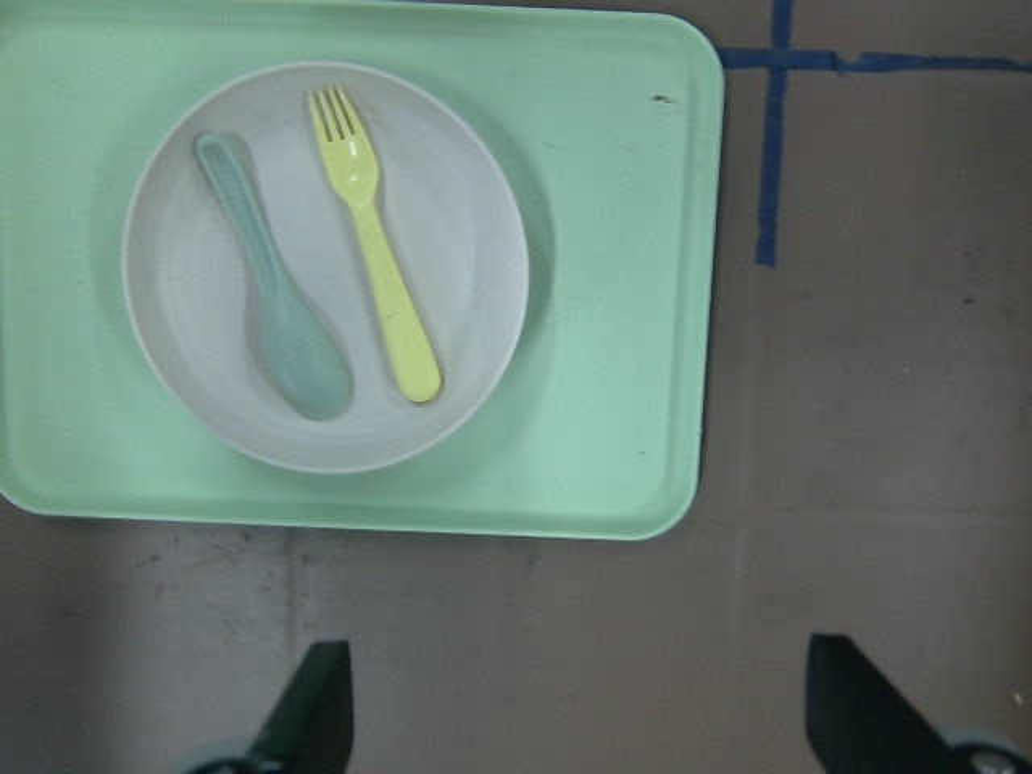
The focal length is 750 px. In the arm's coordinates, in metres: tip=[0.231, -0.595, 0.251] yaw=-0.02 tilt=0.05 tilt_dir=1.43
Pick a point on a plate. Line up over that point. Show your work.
Plate: pixel (449, 210)
Where the gripper would land: (543, 471)
Gap right in the image ≈ -0.046 m
Gap up in the image ≈ 0.138 m
Image right, in the arm's axes = (cos(yaw), sin(yaw)) = (cos(-0.02), sin(-0.02)) = (1.000, -0.020)
Image up, in the arm's axes = (-sin(yaw), cos(yaw)) = (0.020, 1.000)
Move = gap right * image right + gap up * image up = -0.046 * (1.000, -0.020) + 0.138 * (0.020, 1.000) = (-0.043, 0.139) m
Goal = tip + move = (0.231, -0.595) + (-0.043, 0.139) = (0.188, -0.456) m
Distance to move = sqrt((-0.043)^2 + 0.139^2) = 0.145 m
Lined up to begin with (within 0.02 m)? 0.145 >= 0.02, so no
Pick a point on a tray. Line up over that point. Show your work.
Tray: pixel (597, 108)
Where the gripper would land: (543, 471)
Gap right in the image ≈ 0.031 m
Gap up in the image ≈ 0.187 m
Image right, in the arm's axes = (cos(yaw), sin(yaw)) = (cos(-0.02), sin(-0.02)) = (1.000, -0.020)
Image up, in the arm's axes = (-sin(yaw), cos(yaw)) = (0.020, 1.000)
Move = gap right * image right + gap up * image up = 0.031 * (1.000, -0.020) + 0.187 * (0.020, 1.000) = (0.035, 0.186) m
Goal = tip + move = (0.231, -0.595) + (0.035, 0.186) = (0.266, -0.409) m
Distance to move = sqrt(0.035^2 + 0.186^2) = 0.189 m
Lined up to begin with (within 0.02 m)? 0.189 >= 0.02, so no
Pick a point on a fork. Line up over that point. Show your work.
Fork: pixel (349, 157)
Where the gripper would land: (543, 471)
Gap right in the image ≈ -0.093 m
Gap up in the image ≈ 0.164 m
Image right, in the arm's axes = (cos(yaw), sin(yaw)) = (cos(-0.02), sin(-0.02)) = (1.000, -0.020)
Image up, in the arm's axes = (-sin(yaw), cos(yaw)) = (0.020, 1.000)
Move = gap right * image right + gap up * image up = -0.093 * (1.000, -0.020) + 0.164 * (0.020, 1.000) = (-0.090, 0.166) m
Goal = tip + move = (0.231, -0.595) + (-0.090, 0.166) = (0.141, -0.429) m
Distance to move = sqrt((-0.090)^2 + 0.166^2) = 0.189 m
Lined up to begin with (within 0.02 m)? 0.189 >= 0.02, so no
